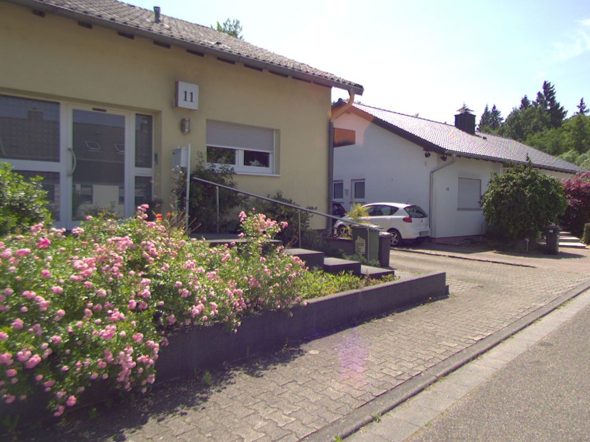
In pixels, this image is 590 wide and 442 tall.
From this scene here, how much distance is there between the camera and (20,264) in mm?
3225

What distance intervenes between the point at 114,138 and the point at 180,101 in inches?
50.6

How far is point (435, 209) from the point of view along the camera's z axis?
1695 centimetres

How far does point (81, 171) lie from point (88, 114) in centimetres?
92

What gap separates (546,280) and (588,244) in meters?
10.0

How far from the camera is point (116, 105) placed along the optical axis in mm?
7310

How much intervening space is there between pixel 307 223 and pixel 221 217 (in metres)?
2.17

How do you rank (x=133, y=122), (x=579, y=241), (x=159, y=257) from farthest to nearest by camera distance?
(x=579, y=241) → (x=133, y=122) → (x=159, y=257)

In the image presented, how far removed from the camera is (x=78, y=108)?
7.17 meters

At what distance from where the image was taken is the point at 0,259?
294cm

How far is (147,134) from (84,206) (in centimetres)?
163

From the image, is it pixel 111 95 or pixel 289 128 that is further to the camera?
pixel 289 128

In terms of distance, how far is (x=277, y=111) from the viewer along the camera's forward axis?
910cm

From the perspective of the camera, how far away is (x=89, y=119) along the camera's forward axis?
727 centimetres

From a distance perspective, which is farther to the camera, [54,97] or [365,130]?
[365,130]

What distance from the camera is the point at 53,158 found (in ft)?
23.0

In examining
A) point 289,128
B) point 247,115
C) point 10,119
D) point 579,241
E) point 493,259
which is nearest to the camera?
point 10,119

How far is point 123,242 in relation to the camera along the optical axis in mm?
3948

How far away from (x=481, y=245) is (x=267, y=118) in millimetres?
10334

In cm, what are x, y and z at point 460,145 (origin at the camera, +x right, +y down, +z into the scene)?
(684, -298, 1732)

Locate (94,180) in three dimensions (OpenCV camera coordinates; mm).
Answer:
(-3324, -663, 7365)

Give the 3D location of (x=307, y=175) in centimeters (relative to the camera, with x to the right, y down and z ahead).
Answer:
(30, -100, 968)

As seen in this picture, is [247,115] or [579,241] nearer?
[247,115]
